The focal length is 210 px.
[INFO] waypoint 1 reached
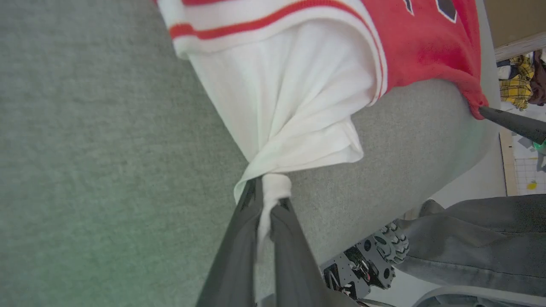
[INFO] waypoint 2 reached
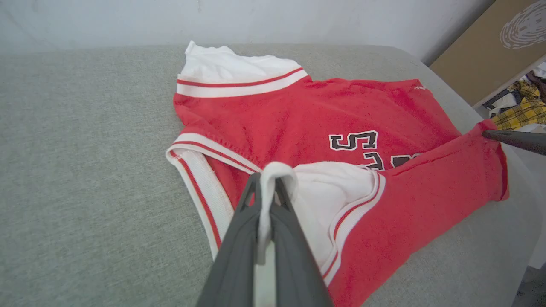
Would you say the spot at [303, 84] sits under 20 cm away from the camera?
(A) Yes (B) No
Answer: B
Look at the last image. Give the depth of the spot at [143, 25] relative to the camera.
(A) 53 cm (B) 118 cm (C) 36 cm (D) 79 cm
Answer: C
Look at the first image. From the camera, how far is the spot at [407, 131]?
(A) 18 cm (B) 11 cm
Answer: A
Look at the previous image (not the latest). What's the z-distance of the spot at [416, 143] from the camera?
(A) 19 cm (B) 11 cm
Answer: A
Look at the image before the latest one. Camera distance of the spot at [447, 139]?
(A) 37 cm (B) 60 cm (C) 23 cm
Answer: C
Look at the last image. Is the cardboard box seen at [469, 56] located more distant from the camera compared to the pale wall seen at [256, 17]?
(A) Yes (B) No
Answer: A
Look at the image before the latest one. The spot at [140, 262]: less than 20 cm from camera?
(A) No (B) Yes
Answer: B
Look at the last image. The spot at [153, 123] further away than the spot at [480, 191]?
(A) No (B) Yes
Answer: A
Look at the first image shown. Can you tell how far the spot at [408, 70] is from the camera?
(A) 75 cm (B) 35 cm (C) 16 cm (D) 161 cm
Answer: C
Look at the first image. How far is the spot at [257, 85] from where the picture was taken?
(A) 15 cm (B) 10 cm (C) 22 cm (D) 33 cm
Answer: B
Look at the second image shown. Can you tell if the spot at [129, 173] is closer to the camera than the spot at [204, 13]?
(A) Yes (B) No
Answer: A
